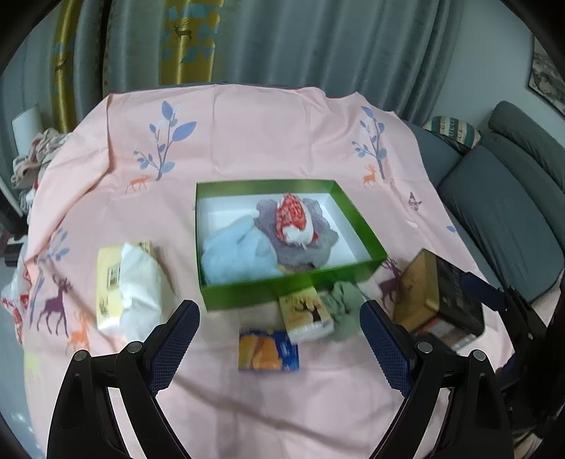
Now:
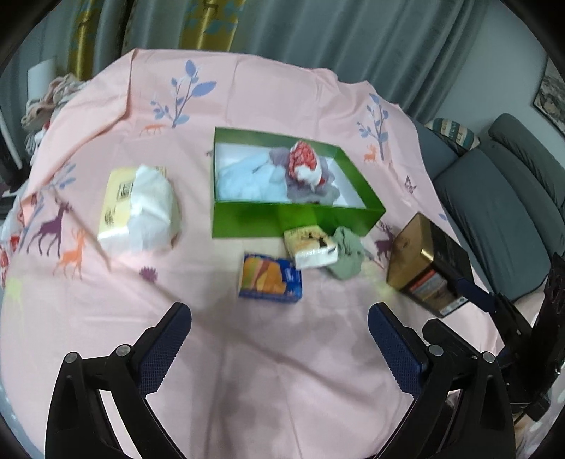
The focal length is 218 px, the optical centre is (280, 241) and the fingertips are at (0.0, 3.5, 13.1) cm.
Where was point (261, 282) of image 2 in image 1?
[257, 360]
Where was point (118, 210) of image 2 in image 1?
[110, 301]
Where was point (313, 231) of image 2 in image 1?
[308, 297]
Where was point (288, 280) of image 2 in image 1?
[284, 356]
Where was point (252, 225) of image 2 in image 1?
[246, 296]
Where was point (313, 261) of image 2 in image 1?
[307, 335]
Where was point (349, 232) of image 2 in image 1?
[348, 285]
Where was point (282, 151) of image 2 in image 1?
[269, 207]
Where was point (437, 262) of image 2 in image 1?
[443, 309]
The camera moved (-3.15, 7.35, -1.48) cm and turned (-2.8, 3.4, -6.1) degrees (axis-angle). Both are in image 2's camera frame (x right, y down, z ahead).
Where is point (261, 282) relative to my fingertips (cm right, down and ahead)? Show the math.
Match in image 1: (257, 360)
Lens distortion: too large to triangulate
Depth by eye ≈ 23.5 cm
Right of the camera = (x - centre x) × depth / focal length = (261 - 280) × 23.5 / 218 = -2.0 cm
Down from the camera = (y - centre y) × depth / focal length = (282 - 241) × 23.5 / 218 = 4.4 cm
From the fingertips = (right, down, depth) - fingertips = (-2.0, 4.4, 23.5) - (0.0, 3.5, 13.1) = (-2.0, 0.9, 10.4) cm
Between the fingers? no
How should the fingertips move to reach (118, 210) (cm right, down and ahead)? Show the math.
Match in image 1: (110, 301)
Lens distortion: too large to triangulate
Depth by eye ≈ 19.5 cm
Right of the camera ≈ -18.4 cm
Down from the camera ≈ -3.5 cm
From the fingertips = (right, down, depth) - fingertips = (-18.4, -3.5, 19.5) - (0.0, 3.5, 13.1) = (-18.4, -7.0, 6.4) cm
Between the fingers? no
